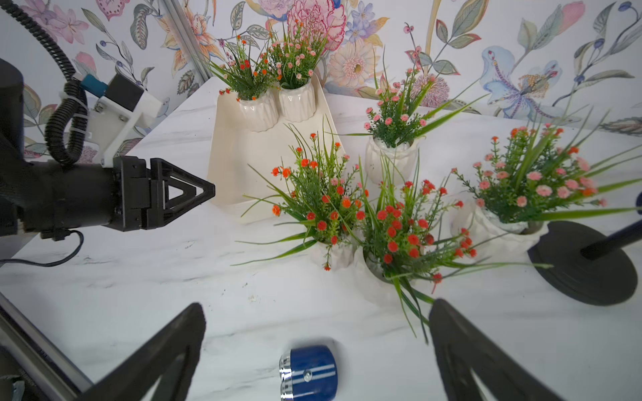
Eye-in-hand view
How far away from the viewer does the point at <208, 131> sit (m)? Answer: around 0.621 metres
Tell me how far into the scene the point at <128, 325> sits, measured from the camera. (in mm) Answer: around 359 millimetres
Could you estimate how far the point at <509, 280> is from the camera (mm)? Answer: around 325 millimetres
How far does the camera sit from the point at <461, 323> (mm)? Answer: around 78 millimetres
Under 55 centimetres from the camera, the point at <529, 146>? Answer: yes
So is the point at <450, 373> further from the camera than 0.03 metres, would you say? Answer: yes
